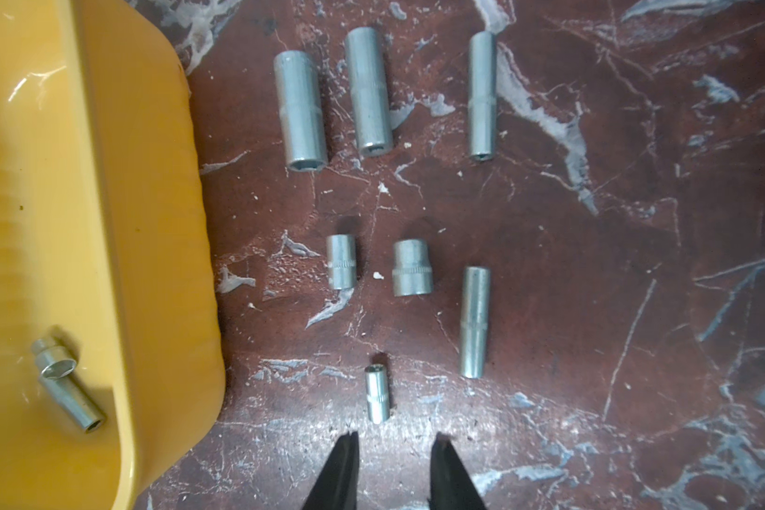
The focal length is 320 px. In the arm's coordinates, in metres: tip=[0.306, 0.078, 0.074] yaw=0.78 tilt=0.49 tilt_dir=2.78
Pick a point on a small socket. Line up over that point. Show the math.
Small socket: pixel (378, 396)
Spot straight below the gripper: (421, 377)
Error right in the picture ≈ -0.020 m
Error up in the picture ≈ -0.007 m
Picture right, in the arm's axes = (cos(yaw), sin(yaw)) = (cos(0.78), sin(0.78)) = (0.711, 0.703)
Picture up, in the arm's axes = (-sin(yaw), cos(yaw)) = (-0.703, 0.711)
Move = error right * picture right + error up * picture up = -0.020 * (0.711, 0.703) + (-0.007) * (-0.703, 0.711) = (-0.009, -0.019) m
New position = tip + move = (0.306, 0.078) + (-0.009, -0.019) = (0.297, 0.059) m
Distance to move = sqrt((-0.009)^2 + (-0.019)^2) = 0.021 m
Lined up to begin with (within 0.02 m)? 0.021 >= 0.02, so no
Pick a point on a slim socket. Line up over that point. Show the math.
Slim socket: pixel (81, 407)
Spot straight below the gripper: (421, 377)
Error right in the picture ≈ -0.212 m
Error up in the picture ≈ -0.032 m
Picture right, in the arm's axes = (cos(yaw), sin(yaw)) = (cos(0.78), sin(0.78)) = (0.711, 0.703)
Picture up, in the arm's axes = (-sin(yaw), cos(yaw)) = (-0.703, 0.711)
Move = error right * picture right + error up * picture up = -0.212 * (0.711, 0.703) + (-0.032) * (-0.703, 0.711) = (-0.128, -0.172) m
New position = tip + move = (0.306, 0.078) + (-0.128, -0.172) = (0.178, -0.094) m
Distance to move = sqrt((-0.128)^2 + (-0.172)^2) = 0.214 m
Lined up to begin with (within 0.02 m)? 0.214 >= 0.02, so no
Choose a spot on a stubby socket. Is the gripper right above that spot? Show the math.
Stubby socket: pixel (56, 358)
Spot straight below the gripper: (421, 377)
Error right in the picture ≈ -0.226 m
Error up in the picture ≈ -0.003 m
Picture right, in the arm's axes = (cos(yaw), sin(yaw)) = (cos(0.78), sin(0.78)) = (0.711, 0.703)
Picture up, in the arm's axes = (-sin(yaw), cos(yaw)) = (-0.703, 0.711)
Move = error right * picture right + error up * picture up = -0.226 * (0.711, 0.703) + (-0.003) * (-0.703, 0.711) = (-0.159, -0.161) m
New position = tip + move = (0.306, 0.078) + (-0.159, -0.161) = (0.147, -0.083) m
Distance to move = sqrt((-0.159)^2 + (-0.161)^2) = 0.226 m
Lined up (within 0.02 m)? 0.226 >= 0.02, so no
